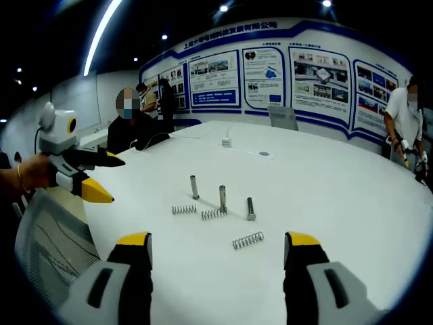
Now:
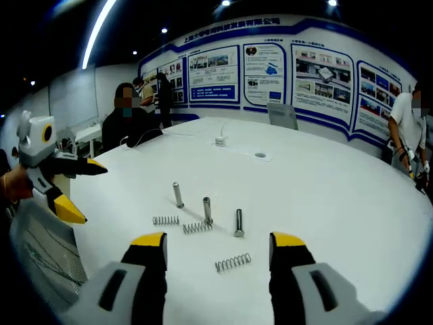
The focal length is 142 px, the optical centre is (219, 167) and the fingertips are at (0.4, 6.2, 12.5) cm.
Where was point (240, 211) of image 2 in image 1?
[250, 199]
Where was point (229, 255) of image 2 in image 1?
[245, 234]
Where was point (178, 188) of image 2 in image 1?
[194, 180]
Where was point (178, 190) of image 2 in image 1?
[195, 182]
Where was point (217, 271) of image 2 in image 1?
[234, 248]
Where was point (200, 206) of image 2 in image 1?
[215, 197]
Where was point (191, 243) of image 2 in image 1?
[208, 228]
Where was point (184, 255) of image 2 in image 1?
[203, 238]
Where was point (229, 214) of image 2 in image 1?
[240, 202]
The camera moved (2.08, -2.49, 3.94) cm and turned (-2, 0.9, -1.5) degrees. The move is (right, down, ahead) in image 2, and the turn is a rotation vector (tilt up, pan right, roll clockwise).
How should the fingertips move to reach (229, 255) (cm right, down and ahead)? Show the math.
Match in image 1: (245, 234)
Lens distortion: too large to triangulate
Depth by eye ~ 19.1 cm
Right of the camera ~ 1.7 cm
Down from the camera ~ 13.7 cm
From the fingertips = (right, down, depth) - fingertips = (1.7, 13.7, 19.1) - (0.4, 6.2, 12.5) = (1.3, 7.5, 6.6) cm
If I closed now, would that point be between the fingertips? no
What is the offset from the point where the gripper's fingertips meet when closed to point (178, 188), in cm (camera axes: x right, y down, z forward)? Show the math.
Match in image 1: (194, 180)
Lens distortion: small
With the camera's turn undone = (194, 180) rotated by (2, -0.9, 1.5) degrees = (191, 174)
Shift in y = 174 - 188 = -14 px
Pixels from centre = 174 - 167 = 7 px
Depth = (focal length * move down - pixels from centre * move ahead) / shift = (142 * (-2.49) - 7 * 3.94) / (-14) = (-353.58 - 27.58) / (-14) = -381.16 / (-14) = 27.2 cm
Right of the camera ~ -8.1 cm
Down from the camera ~ 4.2 cm
From the fingertips = (right, down, depth) - fingertips = (-8.1, 4.2, 27.2) - (0.4, 6.2, 12.5) = (-8.5, -2.0, 14.7) cm
If I closed now, would that point be between the fingertips? no
